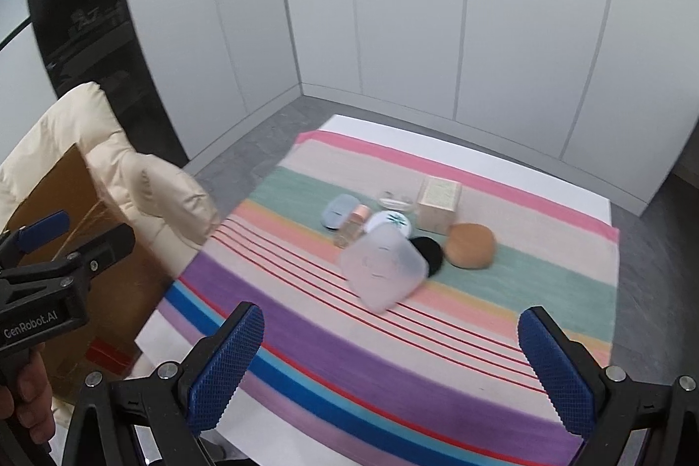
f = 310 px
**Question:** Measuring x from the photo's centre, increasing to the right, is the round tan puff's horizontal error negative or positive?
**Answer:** positive

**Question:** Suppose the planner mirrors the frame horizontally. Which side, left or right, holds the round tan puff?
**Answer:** left

